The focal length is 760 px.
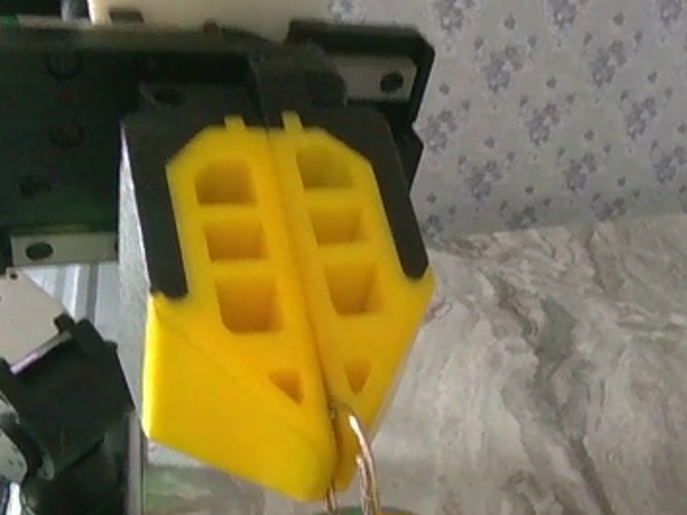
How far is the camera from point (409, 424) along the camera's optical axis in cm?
59.4

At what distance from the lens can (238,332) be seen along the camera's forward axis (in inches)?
4.98

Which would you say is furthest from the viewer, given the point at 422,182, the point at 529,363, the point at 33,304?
the point at 422,182

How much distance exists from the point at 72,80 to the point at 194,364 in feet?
0.206

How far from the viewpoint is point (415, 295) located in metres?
0.133

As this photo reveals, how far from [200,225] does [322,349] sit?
2.9 cm

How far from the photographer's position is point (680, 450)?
22.81 inches

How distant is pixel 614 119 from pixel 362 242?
2.484 feet

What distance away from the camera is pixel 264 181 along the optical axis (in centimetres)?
13.4

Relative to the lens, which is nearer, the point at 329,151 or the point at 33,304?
the point at 329,151

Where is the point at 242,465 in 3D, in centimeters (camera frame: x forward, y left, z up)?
(12.5, 1.7, -3.5)

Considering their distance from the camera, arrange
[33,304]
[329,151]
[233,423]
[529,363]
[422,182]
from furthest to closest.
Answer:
[422,182]
[529,363]
[33,304]
[329,151]
[233,423]

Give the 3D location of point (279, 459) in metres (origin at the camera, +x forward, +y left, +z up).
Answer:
(0.120, 0.010, -0.032)

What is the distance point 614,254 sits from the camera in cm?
77.8

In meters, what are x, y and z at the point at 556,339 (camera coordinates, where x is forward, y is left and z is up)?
(0.674, -0.191, -0.074)

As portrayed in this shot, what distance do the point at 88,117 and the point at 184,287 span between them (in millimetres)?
51

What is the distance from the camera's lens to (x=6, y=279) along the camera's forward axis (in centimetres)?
44.2

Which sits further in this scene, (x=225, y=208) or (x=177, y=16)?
(x=177, y=16)

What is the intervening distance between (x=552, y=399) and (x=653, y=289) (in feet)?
0.649

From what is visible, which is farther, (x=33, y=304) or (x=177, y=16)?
(x=33, y=304)

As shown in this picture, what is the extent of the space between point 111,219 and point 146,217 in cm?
5.4

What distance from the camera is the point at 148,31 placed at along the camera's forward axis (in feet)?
0.492

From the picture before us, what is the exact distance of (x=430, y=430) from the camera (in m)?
0.590
